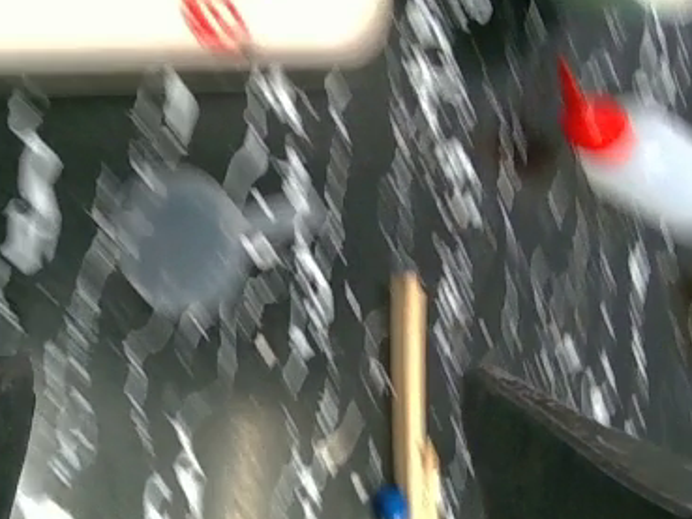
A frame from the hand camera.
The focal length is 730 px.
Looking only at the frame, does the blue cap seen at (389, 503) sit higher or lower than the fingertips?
lower
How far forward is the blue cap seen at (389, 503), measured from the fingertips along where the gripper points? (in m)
roughly 0.074 m
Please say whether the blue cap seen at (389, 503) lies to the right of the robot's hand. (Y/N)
Y
